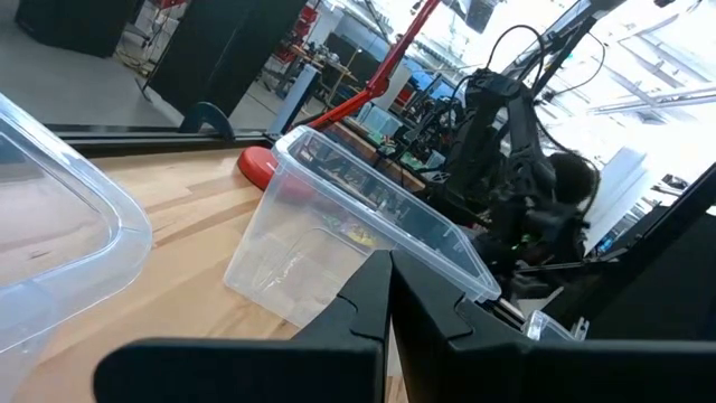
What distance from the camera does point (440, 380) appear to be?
64mm

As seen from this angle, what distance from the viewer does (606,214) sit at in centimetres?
411.4

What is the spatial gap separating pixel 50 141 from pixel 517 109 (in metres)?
0.67

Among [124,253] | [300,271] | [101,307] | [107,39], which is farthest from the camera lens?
[107,39]

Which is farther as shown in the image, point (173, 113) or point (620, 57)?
point (620, 57)

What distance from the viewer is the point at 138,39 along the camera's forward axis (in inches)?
142.85

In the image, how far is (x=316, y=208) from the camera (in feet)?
1.00

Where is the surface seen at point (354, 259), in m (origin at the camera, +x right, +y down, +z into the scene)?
(-0.006, 0.046, 0.311)

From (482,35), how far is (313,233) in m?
4.93

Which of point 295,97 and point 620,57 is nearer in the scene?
point 295,97

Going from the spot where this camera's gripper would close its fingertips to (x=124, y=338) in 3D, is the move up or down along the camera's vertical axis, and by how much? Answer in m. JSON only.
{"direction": "down", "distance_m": 0.075}

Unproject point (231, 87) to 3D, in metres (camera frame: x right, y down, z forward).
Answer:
(-1.135, -1.023, 3.156)

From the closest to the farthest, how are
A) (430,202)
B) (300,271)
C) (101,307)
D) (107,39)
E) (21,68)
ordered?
(101,307)
(300,271)
(430,202)
(21,68)
(107,39)

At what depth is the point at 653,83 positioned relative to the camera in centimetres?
401.3

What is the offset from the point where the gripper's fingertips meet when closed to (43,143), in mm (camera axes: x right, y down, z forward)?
(-131, -42, 27)

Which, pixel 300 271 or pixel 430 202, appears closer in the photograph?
pixel 300 271

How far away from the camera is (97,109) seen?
2302mm

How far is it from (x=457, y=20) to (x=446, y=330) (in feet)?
17.05

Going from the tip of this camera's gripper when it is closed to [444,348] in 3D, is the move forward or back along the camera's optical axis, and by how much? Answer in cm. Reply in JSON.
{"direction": "back", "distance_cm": 4.9}

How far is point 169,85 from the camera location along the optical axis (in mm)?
3005

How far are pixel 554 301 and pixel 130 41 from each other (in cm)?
429.1

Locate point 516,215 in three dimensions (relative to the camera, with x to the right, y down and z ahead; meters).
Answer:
(0.248, 0.017, 0.577)

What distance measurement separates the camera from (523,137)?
61.3 cm

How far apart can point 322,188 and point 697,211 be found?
721 millimetres

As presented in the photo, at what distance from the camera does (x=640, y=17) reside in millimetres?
3558

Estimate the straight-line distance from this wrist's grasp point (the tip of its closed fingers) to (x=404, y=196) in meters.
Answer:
0.39

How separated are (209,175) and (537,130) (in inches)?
20.89
